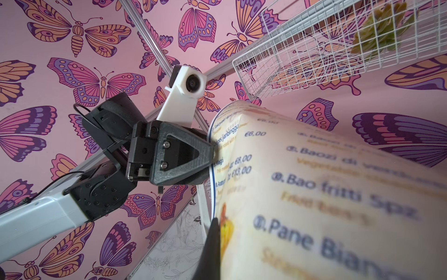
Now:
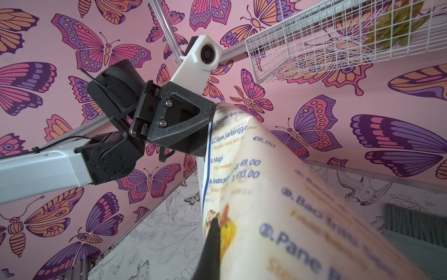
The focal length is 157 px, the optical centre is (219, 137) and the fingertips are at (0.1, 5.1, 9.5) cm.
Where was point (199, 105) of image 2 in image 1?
[198, 148]
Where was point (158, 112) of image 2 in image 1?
[157, 154]
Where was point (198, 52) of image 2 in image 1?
[183, 83]
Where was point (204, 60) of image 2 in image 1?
[190, 89]
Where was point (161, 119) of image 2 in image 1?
[161, 162]
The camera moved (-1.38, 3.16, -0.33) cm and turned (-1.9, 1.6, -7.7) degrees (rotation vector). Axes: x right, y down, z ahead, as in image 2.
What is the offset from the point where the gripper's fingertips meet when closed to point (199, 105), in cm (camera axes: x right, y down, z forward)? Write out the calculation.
Same point in image 1: (198, 148)
Lens distortion: small
Corrected for the turn = (198, 148) rotated by (1.9, -1.6, 7.7) degrees = (193, 140)
Disparity in y = 140 - 105 = 35 px
Pixels from centre = 140 - 137 = 3 px
Depth = (focal length * move down - pixels from centre * move ahead) / disparity = (157 * 3.16 - 3 * (-0.33)) / 35 = (496.12 - (-0.99)) / 35 = 497.11 / 35 = 14.2 cm
Right of the camera ~ -1.8 cm
Down from the camera ~ -2.6 cm
Offset = (right, down, depth) - fingertips = (-1.8, -2.6, 14.2) - (0.1, 5.1, 9.5) = (-1.9, -7.7, 4.7) cm
Between the fingers? no
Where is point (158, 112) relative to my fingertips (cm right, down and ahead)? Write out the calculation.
Same point in image 1: (157, 154)
Lens distortion: small, but non-square pixels can throw off triangulation
Depth ~ 17.3 cm
Right of the camera ~ -6.8 cm
Down from the camera ~ -2.5 cm
Offset = (right, down, depth) - fingertips = (-6.8, -2.5, 17.3) - (0.1, 5.1, 9.5) = (-6.9, -7.6, 7.8) cm
Between the fingers? no
